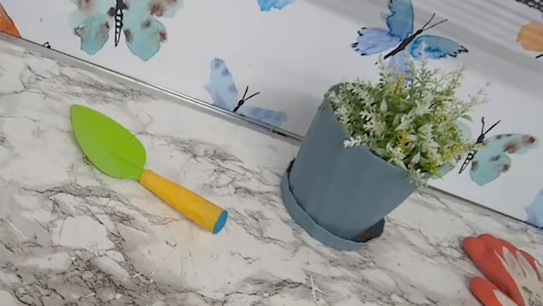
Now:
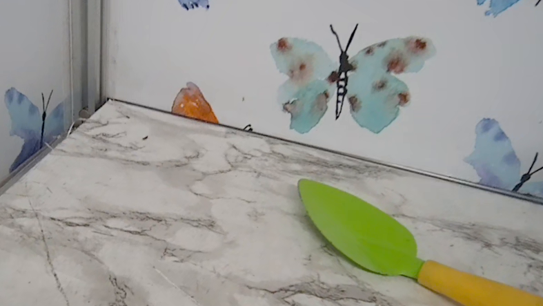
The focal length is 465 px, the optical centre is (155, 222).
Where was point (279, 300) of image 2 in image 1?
[45, 197]
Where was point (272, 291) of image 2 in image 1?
[41, 192]
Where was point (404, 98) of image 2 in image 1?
[163, 36]
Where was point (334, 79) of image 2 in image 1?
[112, 14]
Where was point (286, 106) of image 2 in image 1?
[76, 31]
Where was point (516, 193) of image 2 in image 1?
[232, 114]
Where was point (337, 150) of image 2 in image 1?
[117, 71]
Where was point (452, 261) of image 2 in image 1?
[167, 167]
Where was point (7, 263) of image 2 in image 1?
out of view
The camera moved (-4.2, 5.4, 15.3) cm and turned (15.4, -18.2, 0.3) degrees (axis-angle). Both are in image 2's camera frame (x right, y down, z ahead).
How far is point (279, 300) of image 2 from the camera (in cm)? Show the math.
In image 1: (45, 197)
Lens distortion: small, but non-square pixels can throw off triangulation
Depth by eye ≈ 30.4 cm
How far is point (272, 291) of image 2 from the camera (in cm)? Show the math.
In image 1: (41, 192)
Lens distortion: small
Without the rotation = (41, 192) rotated by (-15.4, 18.2, -0.3) degrees = (191, 319)
Disparity in x = 191 - 272 = -81 px
Pixels from centre = 191 - 155 = 36 px
Depth = (focal length · move right - pixels from centre · move ahead) / disparity = (465 · (-4.2) - 36 · 15.3) / (-81) = (-1953 - 550.8) / (-81) = -2503.8 / (-81) = 30.9 cm
